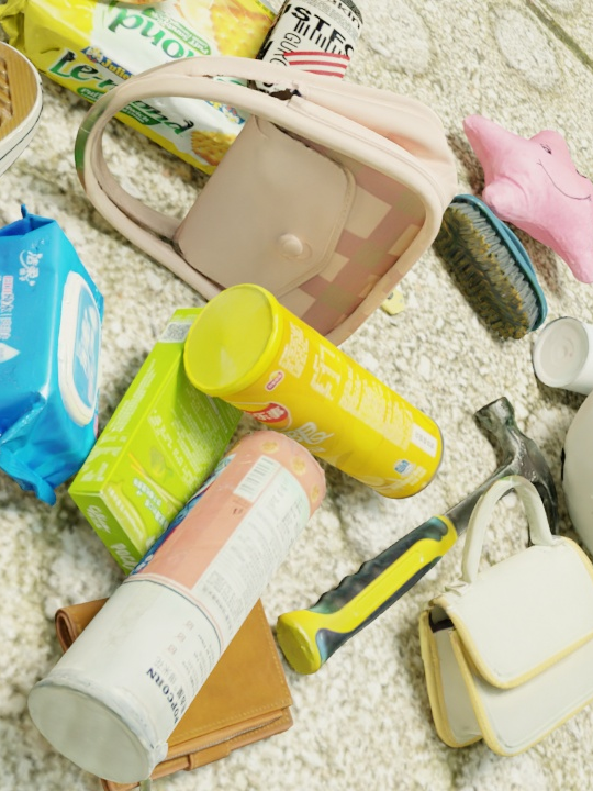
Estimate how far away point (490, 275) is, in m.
0.896
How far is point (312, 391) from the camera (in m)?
0.636
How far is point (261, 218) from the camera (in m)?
0.628
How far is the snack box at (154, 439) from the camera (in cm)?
62.5
